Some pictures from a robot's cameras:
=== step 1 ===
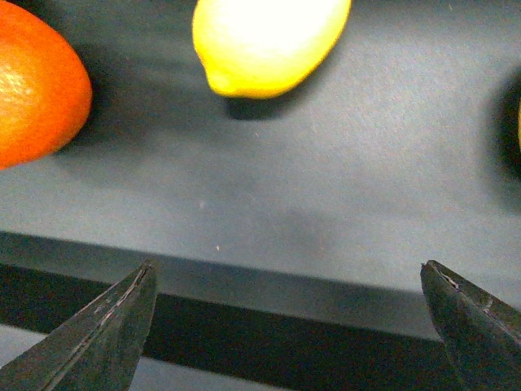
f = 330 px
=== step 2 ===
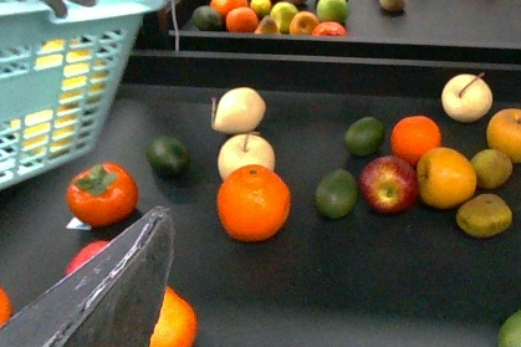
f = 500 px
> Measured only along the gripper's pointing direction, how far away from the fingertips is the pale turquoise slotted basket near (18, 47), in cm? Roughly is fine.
30 cm
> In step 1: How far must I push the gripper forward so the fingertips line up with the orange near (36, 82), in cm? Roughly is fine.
9 cm
